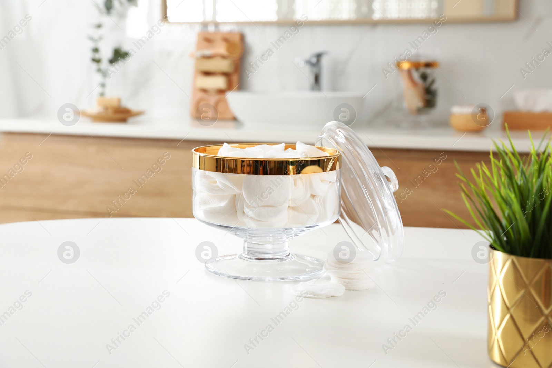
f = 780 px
object length the glass lid seen at (365, 195) ... 0.2 m
larger of pair the wooden stand seen at (215, 75) and the wooden tray seen at (111, 116) ... the wooden stand
3D dist the glass lid seen at (365, 195) to the wooden stand seen at (215, 75) ... 1.2 m
